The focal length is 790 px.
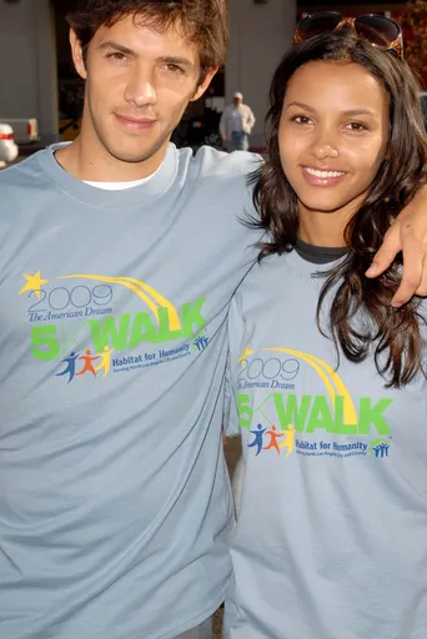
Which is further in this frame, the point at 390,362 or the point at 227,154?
the point at 227,154

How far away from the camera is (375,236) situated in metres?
2.15

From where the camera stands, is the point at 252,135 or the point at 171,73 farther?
the point at 252,135

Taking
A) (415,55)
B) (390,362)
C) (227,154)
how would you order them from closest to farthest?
1. (390,362)
2. (227,154)
3. (415,55)

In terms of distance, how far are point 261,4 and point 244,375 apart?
2580cm

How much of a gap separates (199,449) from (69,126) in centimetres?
2791

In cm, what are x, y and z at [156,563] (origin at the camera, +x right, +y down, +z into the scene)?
(-15, 64, 211)

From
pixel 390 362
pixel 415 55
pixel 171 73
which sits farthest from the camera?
pixel 415 55

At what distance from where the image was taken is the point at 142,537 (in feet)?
6.91

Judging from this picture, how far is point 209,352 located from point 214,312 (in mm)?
114

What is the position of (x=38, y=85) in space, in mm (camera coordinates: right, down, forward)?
(-5819, -7765, 26262)

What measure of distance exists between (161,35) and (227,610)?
5.35 feet

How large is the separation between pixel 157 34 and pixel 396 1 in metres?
29.0

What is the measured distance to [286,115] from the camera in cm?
221

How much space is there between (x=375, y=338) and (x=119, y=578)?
0.91m

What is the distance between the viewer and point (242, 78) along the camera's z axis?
85.5ft

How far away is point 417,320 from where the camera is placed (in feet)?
6.51

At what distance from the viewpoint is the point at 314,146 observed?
2116 mm

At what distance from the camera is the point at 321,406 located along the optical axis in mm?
2022

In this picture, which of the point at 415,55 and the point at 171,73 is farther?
the point at 415,55

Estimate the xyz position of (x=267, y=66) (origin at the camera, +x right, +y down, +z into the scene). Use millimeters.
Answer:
(1801, -8385, 26133)

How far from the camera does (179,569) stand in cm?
213

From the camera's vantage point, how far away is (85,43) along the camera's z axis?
7.96ft
